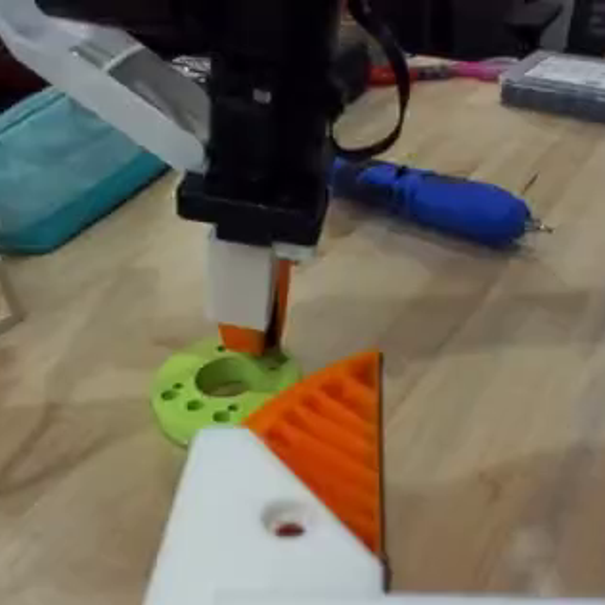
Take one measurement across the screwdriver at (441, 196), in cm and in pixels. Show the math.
Real span ≈ 4.3 cm
Edges: (433, 229), (447, 177)
Span in pixels = √((447 - 433)² + (229 - 177)²) = 54 px
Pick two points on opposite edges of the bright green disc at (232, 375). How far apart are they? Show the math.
Real span ≈ 8.3 cm
Edges: (155, 415), (280, 352)
Span in pixels = √((280 - 155)² + (415 - 352)²) = 140 px
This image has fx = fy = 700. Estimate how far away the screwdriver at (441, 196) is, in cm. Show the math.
Distance from the camera = focal length × real span / span in pixels = 700 × 4.3 / 54 = 55.7 cm
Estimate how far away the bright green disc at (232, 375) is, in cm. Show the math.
Distance from the camera = focal length × real span / span in pixels = 700 × 8.3 / 140 = 41.5 cm
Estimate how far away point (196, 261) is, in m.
0.560
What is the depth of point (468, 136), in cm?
76.8
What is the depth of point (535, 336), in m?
0.482
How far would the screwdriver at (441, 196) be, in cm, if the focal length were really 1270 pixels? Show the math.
Distance from the camera = focal length × real span / span in pixels = 1270 × 4.3 / 54 = 101.1 cm
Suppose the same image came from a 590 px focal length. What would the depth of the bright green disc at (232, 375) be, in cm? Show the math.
Distance from the camera = focal length × real span / span in pixels = 590 × 8.3 / 140 = 35.0 cm
